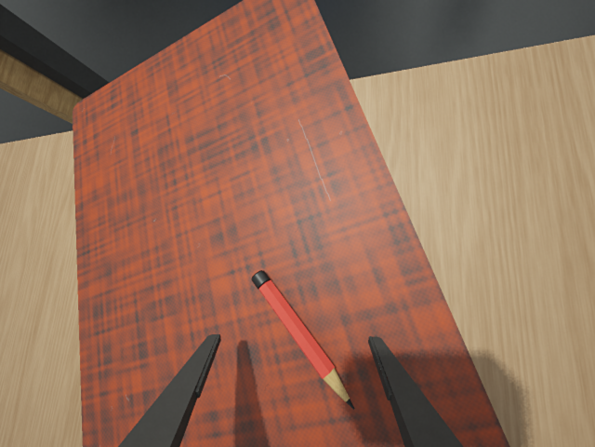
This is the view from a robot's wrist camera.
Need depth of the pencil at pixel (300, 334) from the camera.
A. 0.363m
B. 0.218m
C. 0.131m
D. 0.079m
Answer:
C. 0.131m
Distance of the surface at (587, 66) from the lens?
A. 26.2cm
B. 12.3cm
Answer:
B. 12.3cm
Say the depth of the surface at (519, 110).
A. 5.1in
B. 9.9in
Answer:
A. 5.1in
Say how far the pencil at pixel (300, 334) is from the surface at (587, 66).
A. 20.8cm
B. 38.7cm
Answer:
A. 20.8cm
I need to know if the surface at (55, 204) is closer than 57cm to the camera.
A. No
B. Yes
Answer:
B. Yes
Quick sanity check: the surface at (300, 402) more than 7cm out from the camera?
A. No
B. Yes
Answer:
B. Yes
